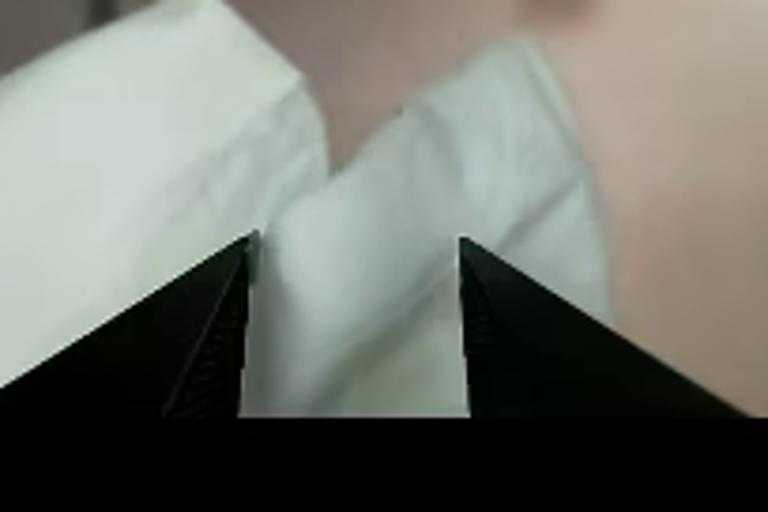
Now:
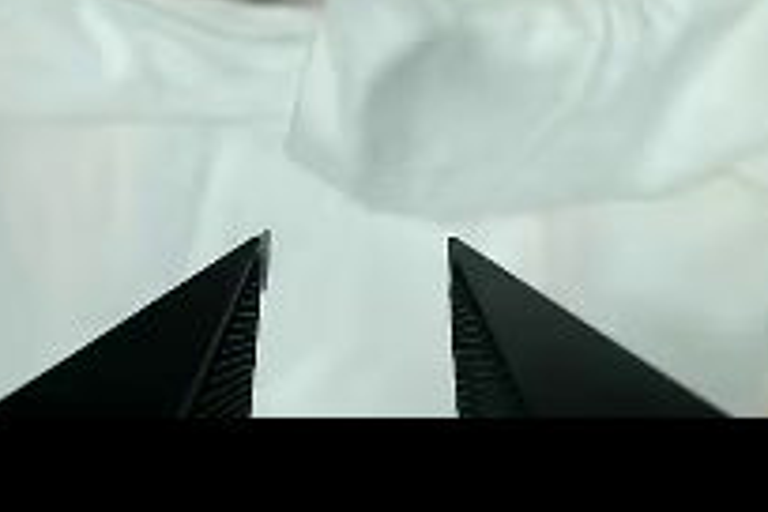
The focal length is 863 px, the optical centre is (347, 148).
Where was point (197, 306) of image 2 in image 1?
on the gripper
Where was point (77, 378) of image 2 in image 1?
on the gripper
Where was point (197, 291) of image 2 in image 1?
on the gripper
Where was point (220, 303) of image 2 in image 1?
on the gripper
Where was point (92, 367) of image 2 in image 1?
on the gripper
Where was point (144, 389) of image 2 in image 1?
on the gripper
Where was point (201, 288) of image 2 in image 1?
on the gripper
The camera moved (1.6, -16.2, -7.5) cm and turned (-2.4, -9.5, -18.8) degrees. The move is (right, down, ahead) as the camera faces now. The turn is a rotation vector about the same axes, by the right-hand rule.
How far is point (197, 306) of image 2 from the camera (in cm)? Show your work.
Same point in image 1: it moves with the camera, so can't triangulate
Estimated depth ≈ 16.3 cm
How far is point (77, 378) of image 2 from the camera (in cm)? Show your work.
Same point in image 1: it moves with the camera, so can't triangulate
Estimated depth ≈ 13.5 cm
